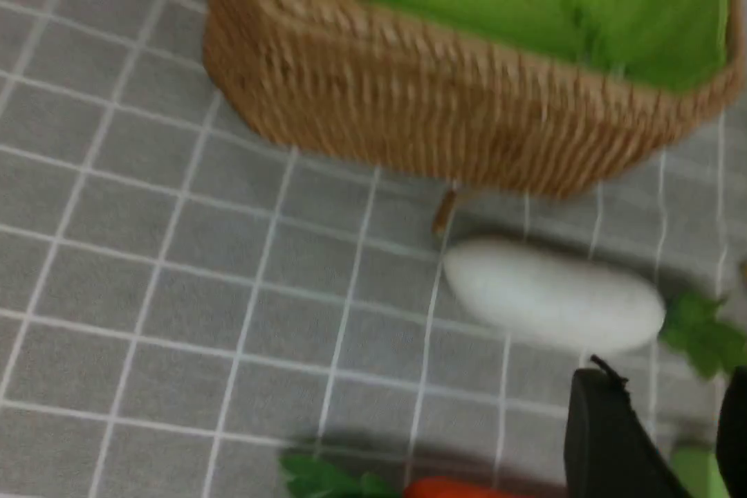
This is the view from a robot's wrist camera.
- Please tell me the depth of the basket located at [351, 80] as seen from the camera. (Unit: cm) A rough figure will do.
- Around 29 cm.
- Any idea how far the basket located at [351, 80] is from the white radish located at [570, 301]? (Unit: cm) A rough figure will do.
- Somewhere around 17 cm.
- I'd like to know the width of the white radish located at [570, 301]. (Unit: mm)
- 53 mm, roughly.
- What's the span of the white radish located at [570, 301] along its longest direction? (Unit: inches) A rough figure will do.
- I'd guess 5 in.
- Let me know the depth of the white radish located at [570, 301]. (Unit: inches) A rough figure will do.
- Somewhere near 14 in.
